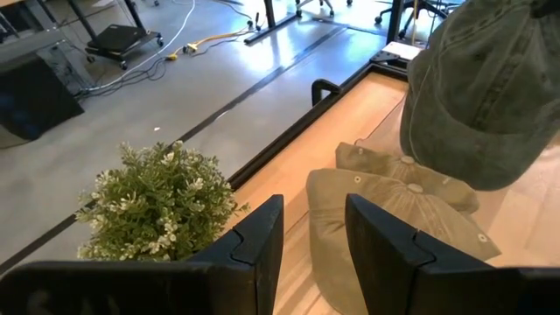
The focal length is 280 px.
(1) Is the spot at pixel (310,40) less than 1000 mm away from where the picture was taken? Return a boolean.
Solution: false
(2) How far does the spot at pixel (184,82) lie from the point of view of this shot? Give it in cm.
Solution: Depth: 254.3 cm.
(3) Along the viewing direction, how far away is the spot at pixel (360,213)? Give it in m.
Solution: About 0.087 m from the camera.
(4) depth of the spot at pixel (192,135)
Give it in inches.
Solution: The spot at pixel (192,135) sits about 79.6 in away.
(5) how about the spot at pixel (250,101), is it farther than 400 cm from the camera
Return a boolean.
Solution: false
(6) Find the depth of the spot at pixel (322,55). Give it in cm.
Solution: 264.6 cm, roughly.
